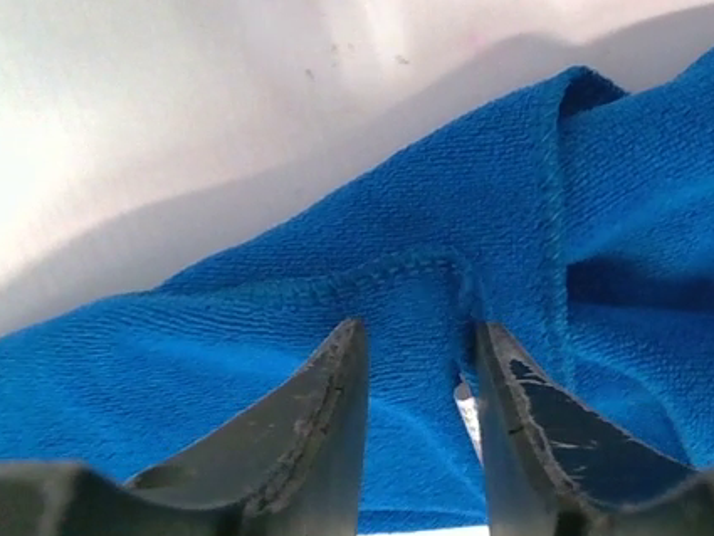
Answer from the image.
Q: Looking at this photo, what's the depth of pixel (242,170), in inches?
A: 7.1 inches.
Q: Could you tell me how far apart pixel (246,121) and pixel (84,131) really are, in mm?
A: 41 millimetres.
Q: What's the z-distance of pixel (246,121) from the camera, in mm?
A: 175 millimetres.
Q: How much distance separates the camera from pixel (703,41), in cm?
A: 15.2 centimetres.
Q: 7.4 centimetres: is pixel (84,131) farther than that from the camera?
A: Yes.
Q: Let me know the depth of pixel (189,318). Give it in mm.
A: 167 millimetres.
